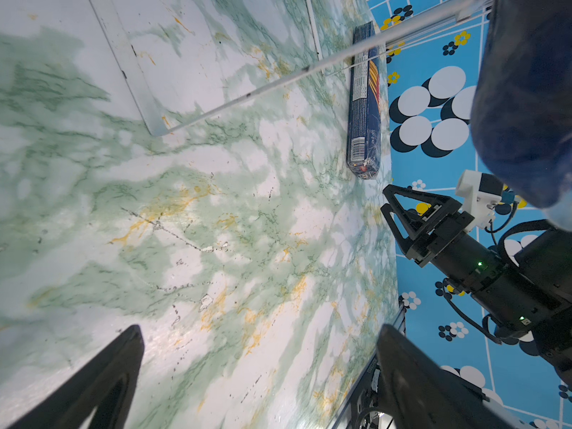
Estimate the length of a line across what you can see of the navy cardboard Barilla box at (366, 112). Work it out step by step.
True size ≈ 5.2 cm
Opposite edges: (349, 112), (379, 113)
Apparent size = √((379 − 349)² + (113 − 112)²) = 30 px
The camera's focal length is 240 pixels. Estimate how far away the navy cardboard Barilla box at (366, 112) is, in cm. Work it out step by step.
Distance = focal length × true size ÷ apparent size = 240 × 5.2 ÷ 30 = 41.6 cm
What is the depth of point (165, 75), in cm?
16.1
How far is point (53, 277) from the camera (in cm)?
11.3
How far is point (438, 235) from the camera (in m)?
0.30
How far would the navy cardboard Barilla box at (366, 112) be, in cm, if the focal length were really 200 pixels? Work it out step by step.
Distance = focal length × true size ÷ apparent size = 200 × 5.2 ÷ 30 = 34.7 cm
